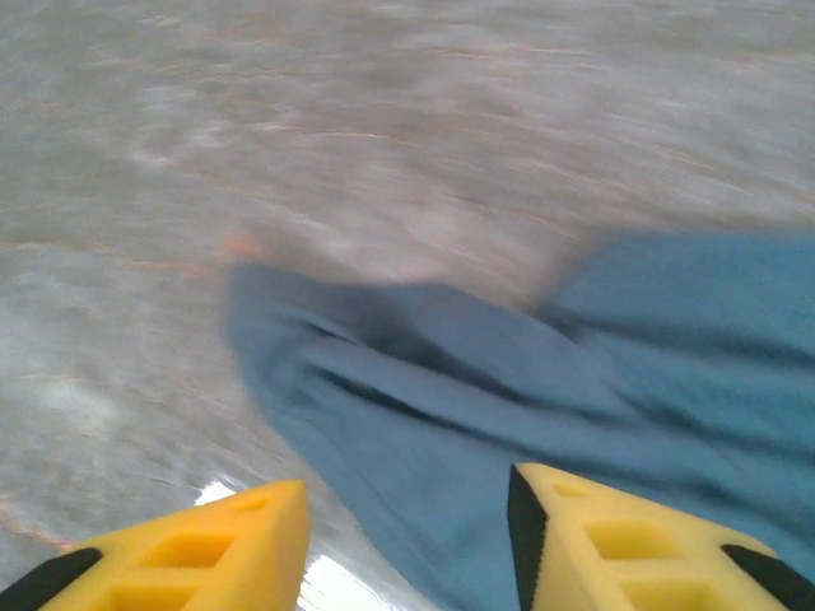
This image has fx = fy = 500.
Query: In the direction the gripper is pointing, how far off is the soft cloth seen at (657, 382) (inches)?
Result: 4.1 inches
Query: Do we move right or left to line up with the soft cloth?
Result: right
